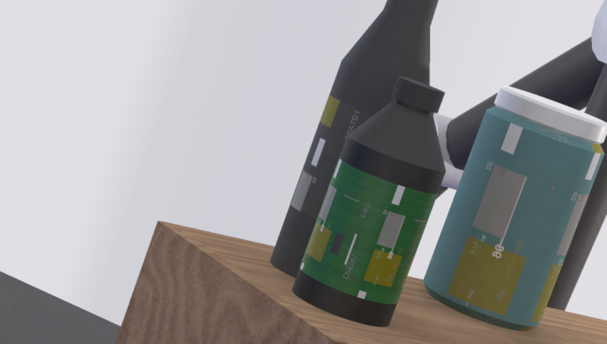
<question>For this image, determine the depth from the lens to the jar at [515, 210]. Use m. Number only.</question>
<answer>1.27</answer>
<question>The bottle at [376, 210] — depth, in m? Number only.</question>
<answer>1.12</answer>
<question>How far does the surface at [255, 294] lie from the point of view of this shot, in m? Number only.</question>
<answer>1.12</answer>
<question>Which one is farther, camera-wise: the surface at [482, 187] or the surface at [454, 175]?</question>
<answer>surface at [454, 175]</answer>
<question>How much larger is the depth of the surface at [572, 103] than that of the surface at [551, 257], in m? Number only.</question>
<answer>0.50</answer>
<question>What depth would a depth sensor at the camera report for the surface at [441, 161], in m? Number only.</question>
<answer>1.14</answer>
